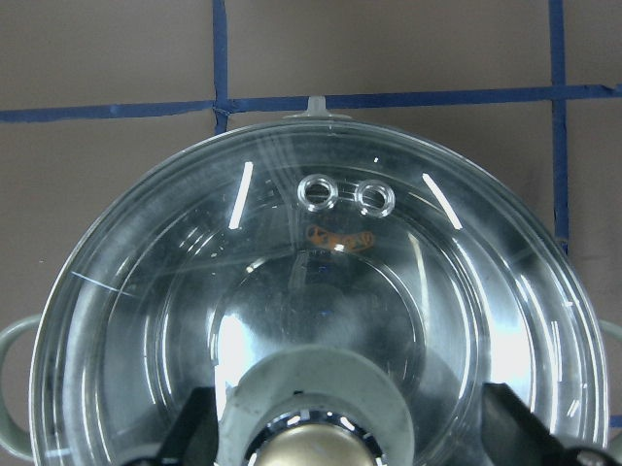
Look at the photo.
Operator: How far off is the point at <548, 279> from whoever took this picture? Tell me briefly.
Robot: 19.0 centimeters.
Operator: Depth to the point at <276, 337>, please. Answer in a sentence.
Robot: The depth is 28.7 centimeters.
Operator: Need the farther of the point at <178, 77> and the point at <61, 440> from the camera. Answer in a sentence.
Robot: It's the point at <178, 77>.
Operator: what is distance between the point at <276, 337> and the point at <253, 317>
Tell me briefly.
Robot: Just about 1.9 centimeters.
